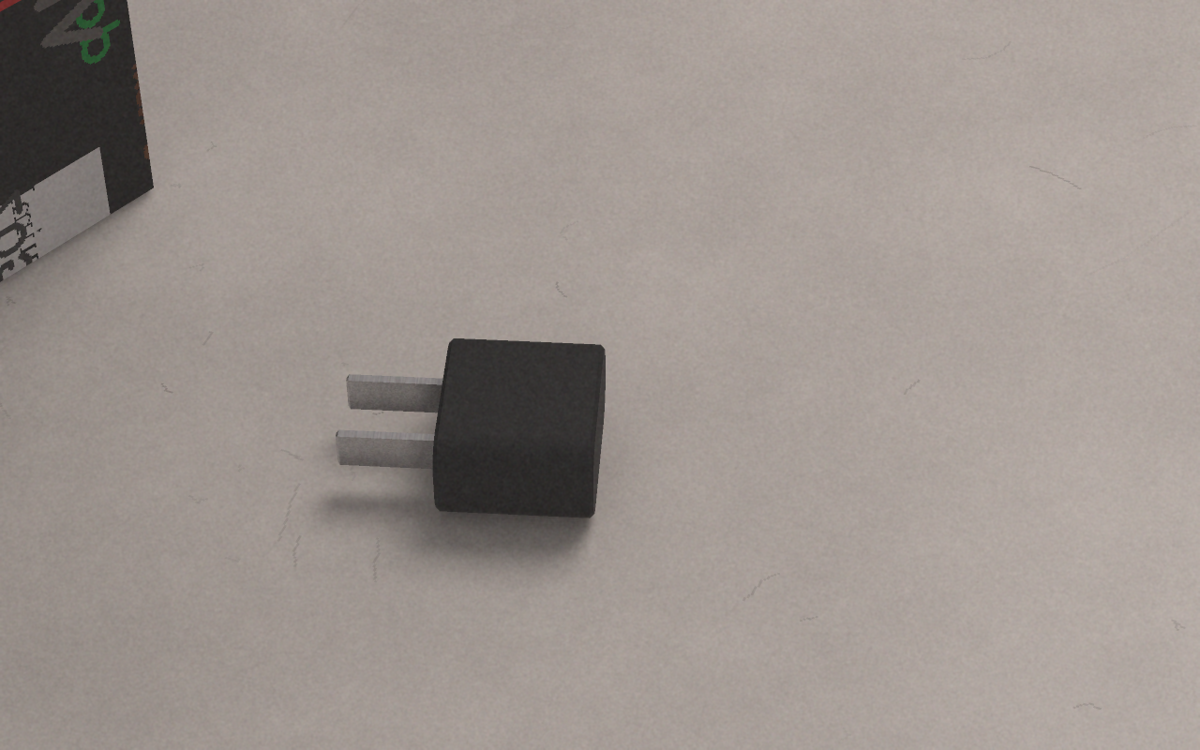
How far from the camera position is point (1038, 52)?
544 mm

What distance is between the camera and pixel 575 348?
1.515 feet

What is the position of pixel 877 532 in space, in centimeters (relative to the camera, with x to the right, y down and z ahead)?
(4.4, 2.5, 45.4)

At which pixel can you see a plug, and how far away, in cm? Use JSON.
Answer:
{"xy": [495, 427], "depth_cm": 44.9}

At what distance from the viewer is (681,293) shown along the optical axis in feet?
1.624

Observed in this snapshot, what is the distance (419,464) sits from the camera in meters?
0.457

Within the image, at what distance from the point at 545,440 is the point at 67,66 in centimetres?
10.8

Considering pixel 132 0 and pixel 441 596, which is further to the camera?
pixel 132 0

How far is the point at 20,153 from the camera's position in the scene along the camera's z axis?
19.10 inches

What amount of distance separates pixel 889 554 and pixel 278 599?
0.310 feet

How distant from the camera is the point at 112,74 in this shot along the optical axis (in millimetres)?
493

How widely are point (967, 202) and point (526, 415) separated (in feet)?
0.345

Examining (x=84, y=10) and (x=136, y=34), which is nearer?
(x=84, y=10)

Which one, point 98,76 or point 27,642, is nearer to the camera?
point 27,642

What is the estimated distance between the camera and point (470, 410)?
45.1 cm

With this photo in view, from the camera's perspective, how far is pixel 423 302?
19.44 inches

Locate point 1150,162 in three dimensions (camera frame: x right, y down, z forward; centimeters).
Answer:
(9.9, -3.8, 52.0)
